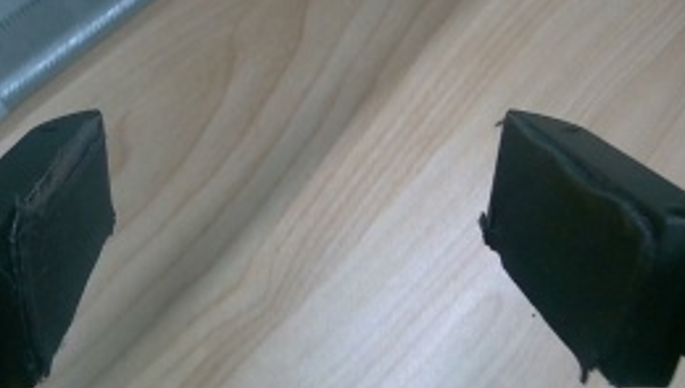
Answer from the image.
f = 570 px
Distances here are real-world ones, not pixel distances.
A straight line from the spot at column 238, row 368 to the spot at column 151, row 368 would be 26 mm long.
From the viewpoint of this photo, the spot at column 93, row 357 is 161 mm away.
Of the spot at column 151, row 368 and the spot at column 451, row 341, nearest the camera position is the spot at column 151, row 368.
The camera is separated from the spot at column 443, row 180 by 212 mm.
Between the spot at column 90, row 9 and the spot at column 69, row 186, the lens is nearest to the spot at column 69, row 186.
